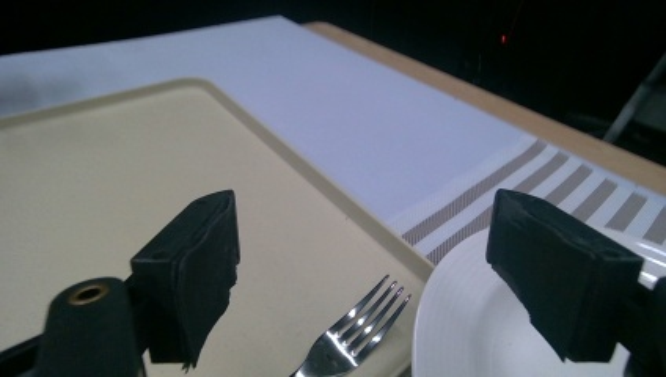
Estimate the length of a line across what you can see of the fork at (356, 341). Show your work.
Physical span ≈ 2.3 cm
Edges: (337, 323), (369, 354)
Apparent span = √((369 - 337)² + (354 - 323)²) = 45 px
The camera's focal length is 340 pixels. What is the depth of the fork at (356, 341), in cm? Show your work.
Depth = focal length · physical span / apparent span = 340 · 2.3 / 45 = 17.4 cm
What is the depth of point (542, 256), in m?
0.07
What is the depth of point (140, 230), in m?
0.24
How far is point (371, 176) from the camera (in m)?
0.30
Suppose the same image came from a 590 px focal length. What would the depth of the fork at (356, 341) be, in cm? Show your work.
Depth = focal length · physical span / apparent span = 590 · 2.3 / 45 = 30.2 cm
